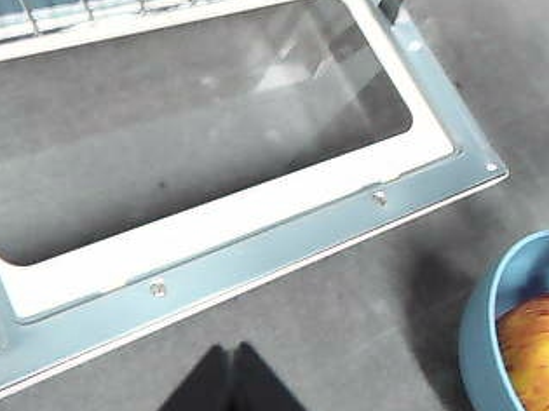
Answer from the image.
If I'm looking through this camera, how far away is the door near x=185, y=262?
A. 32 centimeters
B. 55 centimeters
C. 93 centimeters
A
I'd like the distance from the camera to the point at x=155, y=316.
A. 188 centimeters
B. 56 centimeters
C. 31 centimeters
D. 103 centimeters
C
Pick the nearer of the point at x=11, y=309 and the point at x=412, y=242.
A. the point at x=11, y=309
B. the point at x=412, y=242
A
